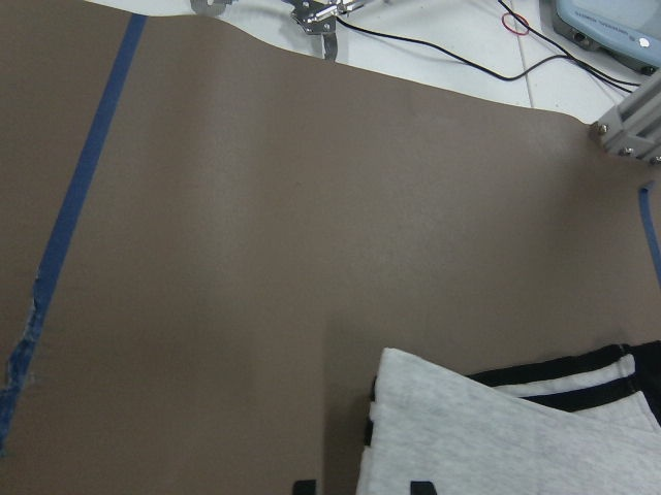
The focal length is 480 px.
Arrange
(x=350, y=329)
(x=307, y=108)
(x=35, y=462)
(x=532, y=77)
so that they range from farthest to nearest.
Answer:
(x=532, y=77) → (x=307, y=108) → (x=350, y=329) → (x=35, y=462)

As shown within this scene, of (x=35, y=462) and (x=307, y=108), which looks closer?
(x=35, y=462)

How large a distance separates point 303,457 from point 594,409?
0.188 m

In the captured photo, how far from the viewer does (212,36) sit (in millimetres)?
329

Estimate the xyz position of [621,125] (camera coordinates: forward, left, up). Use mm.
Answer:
(402, -244, 105)

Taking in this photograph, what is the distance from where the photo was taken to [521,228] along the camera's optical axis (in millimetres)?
344

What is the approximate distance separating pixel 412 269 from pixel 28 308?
21.0 cm

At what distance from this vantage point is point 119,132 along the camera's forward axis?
279 mm

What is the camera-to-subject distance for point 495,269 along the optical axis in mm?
322

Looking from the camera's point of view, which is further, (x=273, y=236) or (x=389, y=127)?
(x=389, y=127)

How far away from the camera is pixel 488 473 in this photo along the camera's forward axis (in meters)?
0.258

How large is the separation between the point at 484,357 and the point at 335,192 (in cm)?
13.8

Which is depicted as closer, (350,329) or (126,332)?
(126,332)

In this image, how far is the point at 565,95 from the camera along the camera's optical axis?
581 millimetres

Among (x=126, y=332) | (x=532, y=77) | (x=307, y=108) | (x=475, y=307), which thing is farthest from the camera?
(x=532, y=77)

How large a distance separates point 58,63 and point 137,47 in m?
0.048

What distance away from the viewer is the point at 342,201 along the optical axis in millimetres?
307

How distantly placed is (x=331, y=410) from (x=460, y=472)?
0.076 metres

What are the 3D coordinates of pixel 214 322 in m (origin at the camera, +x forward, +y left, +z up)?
(0.253, 0.061, -0.038)

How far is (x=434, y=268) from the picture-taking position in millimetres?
307

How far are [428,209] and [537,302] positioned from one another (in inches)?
3.77

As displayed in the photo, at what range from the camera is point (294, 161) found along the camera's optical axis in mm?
309

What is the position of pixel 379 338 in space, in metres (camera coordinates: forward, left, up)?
(0.276, -0.028, -0.051)
